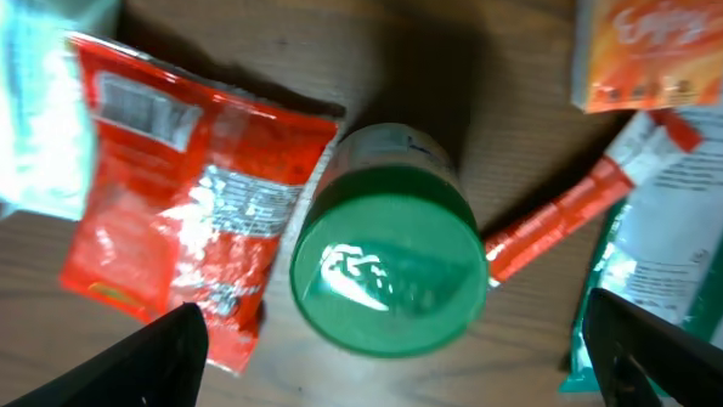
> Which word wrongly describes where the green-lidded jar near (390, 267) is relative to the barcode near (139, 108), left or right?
left
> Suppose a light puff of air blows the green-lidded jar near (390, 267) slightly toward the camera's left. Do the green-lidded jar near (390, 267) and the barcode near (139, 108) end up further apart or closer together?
closer together
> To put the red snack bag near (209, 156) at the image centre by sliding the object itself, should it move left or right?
right
